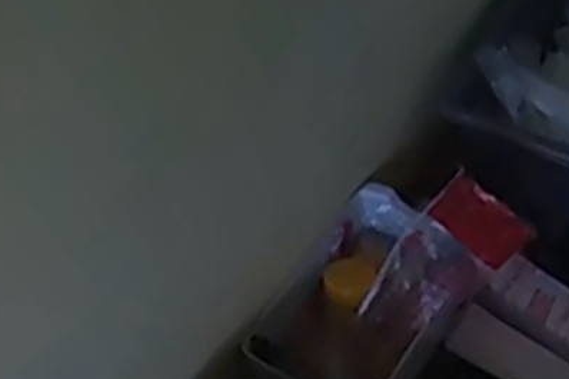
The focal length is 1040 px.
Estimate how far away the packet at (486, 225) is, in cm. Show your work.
Edge pixels: (442, 189), (516, 253)
Physical size ≈ 7.3 cm
Size in the image = √((516 - 442)² + (253 - 189)²) = 98 px
Distance from the camera = focal length · physical size / size in the image = 1040 · 7.3 / 98 = 77.5 cm
